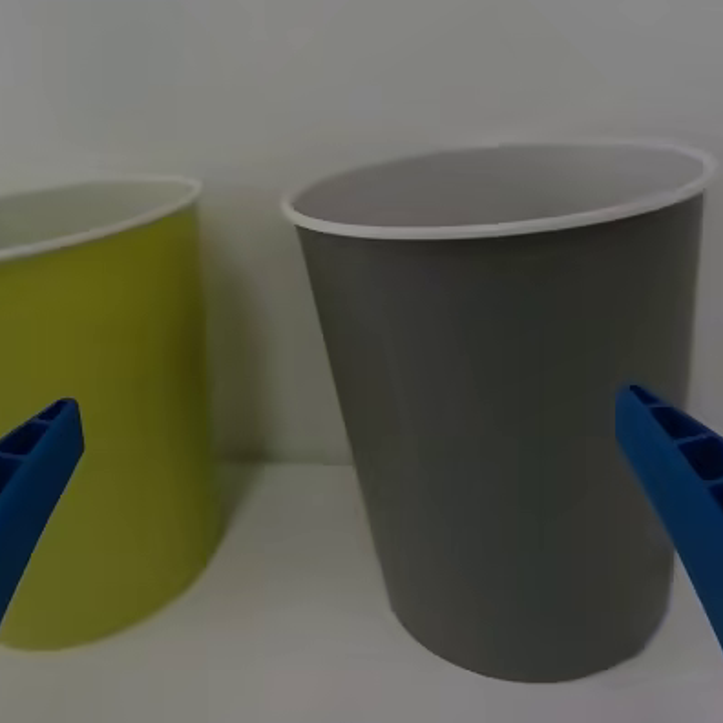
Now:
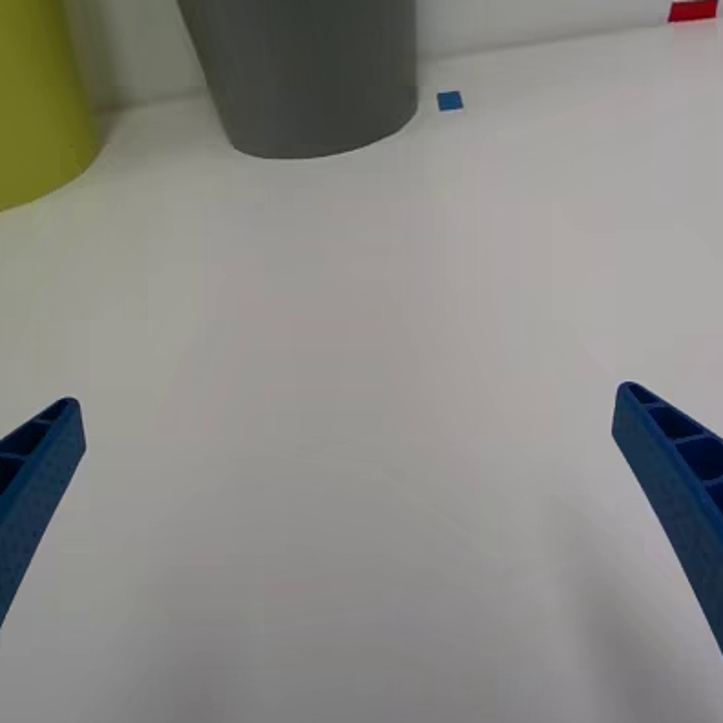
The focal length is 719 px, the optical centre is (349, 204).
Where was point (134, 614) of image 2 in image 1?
out of view
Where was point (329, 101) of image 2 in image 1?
[536, 612]
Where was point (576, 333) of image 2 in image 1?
out of view
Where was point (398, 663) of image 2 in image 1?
out of view
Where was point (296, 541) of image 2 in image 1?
out of view
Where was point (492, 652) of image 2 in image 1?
out of view
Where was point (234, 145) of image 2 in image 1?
[388, 605]
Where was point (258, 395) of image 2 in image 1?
out of view
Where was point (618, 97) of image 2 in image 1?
out of view
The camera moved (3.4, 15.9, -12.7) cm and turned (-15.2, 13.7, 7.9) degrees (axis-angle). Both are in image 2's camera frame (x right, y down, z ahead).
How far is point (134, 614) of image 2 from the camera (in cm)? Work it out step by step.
In image 1: out of view, so can't triangulate
Depth ≈ 23.7 cm
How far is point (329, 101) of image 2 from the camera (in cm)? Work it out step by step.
In image 1: (536, 612)
Lens distortion: small
Without the rotation = (536, 612) rotated by (15.2, -13.7, -7.9) degrees = (385, 365)
Disparity in y = 365 - 101 = 264 px
Pixels from centre = 365 - 204 = 161 px
Depth = (focal length · move down - pixels from centre · move ahead) / disparity = (719 · 15.9 - 161 · (-12.7)) / 264 = (11432.1 - (-2044.7)) / 264 = 13476.8 / 264 = 51.0 cm
